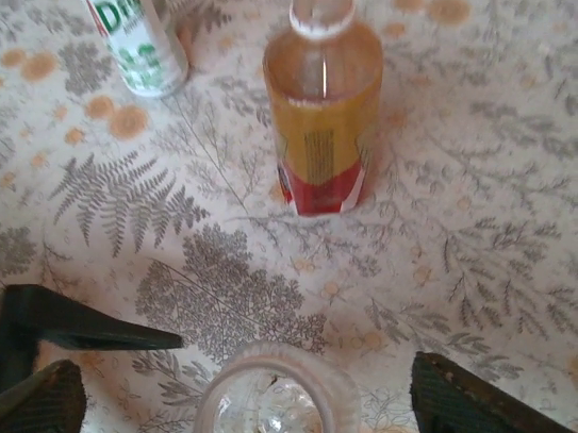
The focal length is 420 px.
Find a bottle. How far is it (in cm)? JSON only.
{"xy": [324, 67], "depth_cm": 20.4}
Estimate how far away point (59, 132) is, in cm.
41.8
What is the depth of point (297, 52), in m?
0.207
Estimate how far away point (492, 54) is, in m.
0.371
